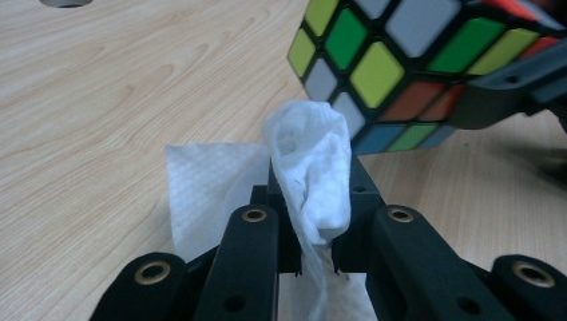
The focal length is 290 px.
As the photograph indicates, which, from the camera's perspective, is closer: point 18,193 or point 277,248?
point 277,248

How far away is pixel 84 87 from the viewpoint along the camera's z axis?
224mm

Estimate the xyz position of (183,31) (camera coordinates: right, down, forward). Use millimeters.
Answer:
(-103, -134, 298)

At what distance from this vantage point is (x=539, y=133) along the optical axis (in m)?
0.27

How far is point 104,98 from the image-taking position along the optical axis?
0.22m

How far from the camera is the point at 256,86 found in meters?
0.26

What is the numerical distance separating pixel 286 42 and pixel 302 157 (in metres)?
0.27

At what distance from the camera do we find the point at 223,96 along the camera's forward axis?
240 millimetres

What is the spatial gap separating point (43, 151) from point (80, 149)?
0.068 feet

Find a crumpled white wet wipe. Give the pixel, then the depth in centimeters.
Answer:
[310, 174], 7.7 centimeters

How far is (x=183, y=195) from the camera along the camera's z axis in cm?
14.6

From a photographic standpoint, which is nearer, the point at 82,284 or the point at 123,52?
the point at 82,284

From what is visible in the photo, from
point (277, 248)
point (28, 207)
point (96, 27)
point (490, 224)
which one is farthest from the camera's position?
point (96, 27)

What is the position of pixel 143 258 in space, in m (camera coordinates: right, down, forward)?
(-0.030, 0.021, 0.061)

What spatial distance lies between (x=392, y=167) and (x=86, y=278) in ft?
0.65

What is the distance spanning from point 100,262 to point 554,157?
1.149 ft

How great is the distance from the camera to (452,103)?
9.7cm

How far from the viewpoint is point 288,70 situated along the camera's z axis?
280 mm
